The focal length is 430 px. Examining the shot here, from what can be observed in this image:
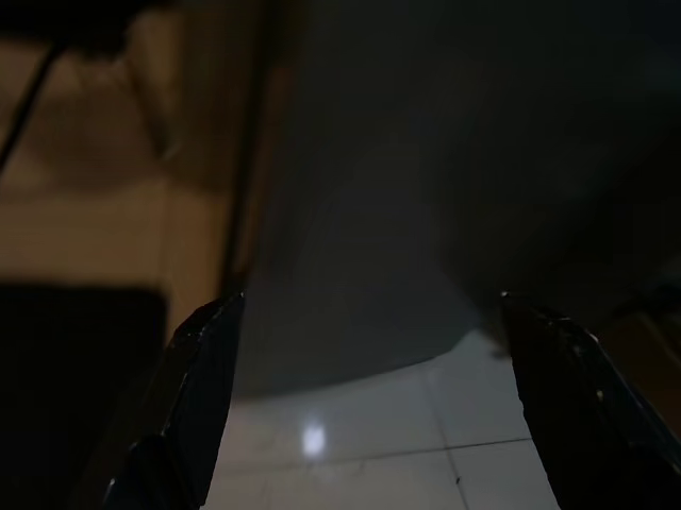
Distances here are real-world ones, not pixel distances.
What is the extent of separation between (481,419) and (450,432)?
83 mm

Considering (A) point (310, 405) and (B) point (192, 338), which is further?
(A) point (310, 405)

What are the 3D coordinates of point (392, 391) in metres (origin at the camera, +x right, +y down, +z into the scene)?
(0.103, 0.285, 0.889)

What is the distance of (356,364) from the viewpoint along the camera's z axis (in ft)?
2.663

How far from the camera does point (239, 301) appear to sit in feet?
0.349

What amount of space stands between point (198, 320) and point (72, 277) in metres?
0.891

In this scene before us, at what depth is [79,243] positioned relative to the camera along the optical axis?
88.3cm

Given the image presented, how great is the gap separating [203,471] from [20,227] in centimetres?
101.8

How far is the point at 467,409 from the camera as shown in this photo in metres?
0.899

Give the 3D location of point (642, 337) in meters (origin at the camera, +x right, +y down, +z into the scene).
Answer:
(0.593, 0.163, 0.837)

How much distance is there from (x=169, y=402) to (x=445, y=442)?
0.877m

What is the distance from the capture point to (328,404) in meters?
0.839

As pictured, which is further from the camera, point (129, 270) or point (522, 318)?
point (129, 270)

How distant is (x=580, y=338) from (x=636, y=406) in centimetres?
1.6

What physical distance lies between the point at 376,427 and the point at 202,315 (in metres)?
0.809

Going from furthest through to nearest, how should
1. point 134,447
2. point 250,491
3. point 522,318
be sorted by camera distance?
1. point 250,491
2. point 522,318
3. point 134,447

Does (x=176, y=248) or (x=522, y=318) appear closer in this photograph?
(x=522, y=318)

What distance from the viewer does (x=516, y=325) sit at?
101mm

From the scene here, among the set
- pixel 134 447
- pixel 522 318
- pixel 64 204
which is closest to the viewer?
pixel 134 447

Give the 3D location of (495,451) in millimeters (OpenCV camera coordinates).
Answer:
(308, 396, 854)

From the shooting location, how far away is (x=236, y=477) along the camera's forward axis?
27.38 inches

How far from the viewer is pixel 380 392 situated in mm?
882

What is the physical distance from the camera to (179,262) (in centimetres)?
93.0
